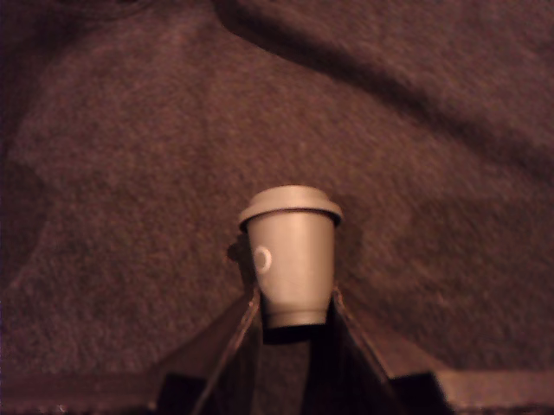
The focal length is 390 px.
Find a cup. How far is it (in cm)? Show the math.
Location: (289, 222)
Edge pixels: (288, 186), (300, 324)
Apparent span = √((300 − 288)² + (324 − 186)²) = 139 px
Actual span ≈ 4.2 cm
Depth = focal length × actual span / apparent span = 390 × 4.2 / 139 = 11.8 cm
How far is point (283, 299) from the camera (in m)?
0.116
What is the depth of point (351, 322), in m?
0.101
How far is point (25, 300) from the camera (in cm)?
13.4
